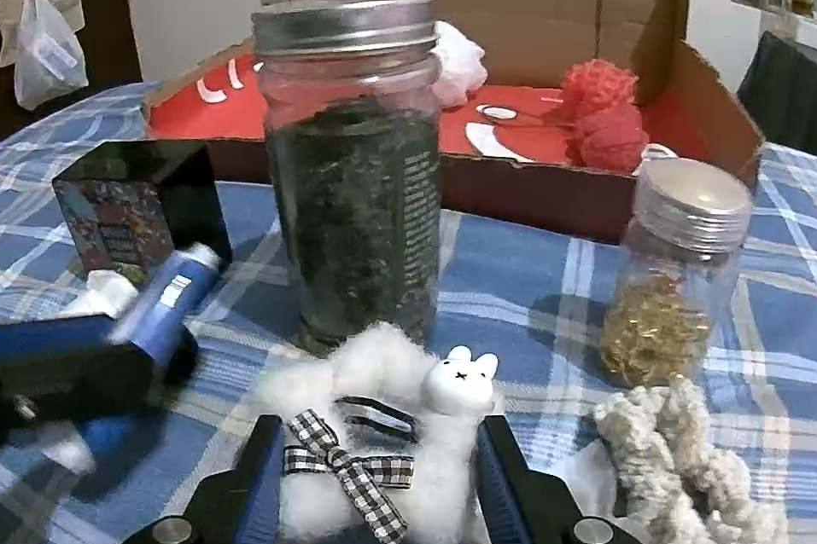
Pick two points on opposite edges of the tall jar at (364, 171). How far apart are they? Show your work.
Actual size ≈ 5.3 cm
Edge pixels: (272, 180), (438, 165)
Size in pixels = √((438 - 272)² + (180 - 165)²) = 167 px
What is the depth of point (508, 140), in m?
0.358
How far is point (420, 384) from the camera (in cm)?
12.2
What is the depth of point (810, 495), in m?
0.127
